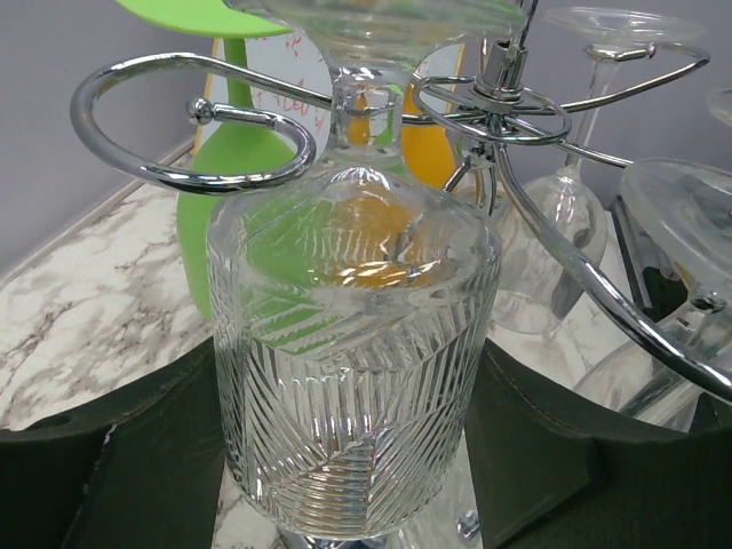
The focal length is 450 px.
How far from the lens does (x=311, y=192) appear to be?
0.304 feet

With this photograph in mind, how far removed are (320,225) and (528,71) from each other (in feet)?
2.52

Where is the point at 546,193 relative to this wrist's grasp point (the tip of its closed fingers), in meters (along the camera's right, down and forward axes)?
(0.112, -0.070, 0.118)

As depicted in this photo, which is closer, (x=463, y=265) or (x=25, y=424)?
(x=463, y=265)

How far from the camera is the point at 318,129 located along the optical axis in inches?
25.04

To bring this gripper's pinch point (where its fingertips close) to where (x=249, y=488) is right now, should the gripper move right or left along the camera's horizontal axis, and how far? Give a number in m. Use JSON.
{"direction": "left", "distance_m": 0.024}

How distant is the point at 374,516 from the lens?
0.11m

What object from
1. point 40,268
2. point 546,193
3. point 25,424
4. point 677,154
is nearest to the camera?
point 546,193

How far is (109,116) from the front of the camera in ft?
1.86

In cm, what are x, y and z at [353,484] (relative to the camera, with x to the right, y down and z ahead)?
(-0.4, 4.7, 10.2)

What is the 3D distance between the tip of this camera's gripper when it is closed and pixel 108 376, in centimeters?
35.5

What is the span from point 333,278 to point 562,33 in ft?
2.53

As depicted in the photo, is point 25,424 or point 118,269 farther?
point 118,269

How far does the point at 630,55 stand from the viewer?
0.676 ft

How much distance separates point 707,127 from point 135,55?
33.89 inches

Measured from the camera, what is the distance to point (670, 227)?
0.08m

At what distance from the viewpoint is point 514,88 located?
152mm

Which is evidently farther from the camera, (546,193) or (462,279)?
(546,193)

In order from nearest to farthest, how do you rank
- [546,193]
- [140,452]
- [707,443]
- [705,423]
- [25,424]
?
[707,443] < [140,452] < [546,193] < [25,424] < [705,423]

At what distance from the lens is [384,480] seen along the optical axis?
104 millimetres

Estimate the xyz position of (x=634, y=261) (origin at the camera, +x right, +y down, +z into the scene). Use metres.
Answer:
(0.402, -0.029, 0.677)

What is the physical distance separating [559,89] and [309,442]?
795 millimetres

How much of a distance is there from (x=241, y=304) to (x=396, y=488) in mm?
58

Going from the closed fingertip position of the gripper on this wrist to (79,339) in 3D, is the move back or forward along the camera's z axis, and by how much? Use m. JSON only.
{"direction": "forward", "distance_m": 0.283}

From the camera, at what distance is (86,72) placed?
1.691ft

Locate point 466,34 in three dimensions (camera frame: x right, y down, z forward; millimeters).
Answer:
(18, -45, 82)
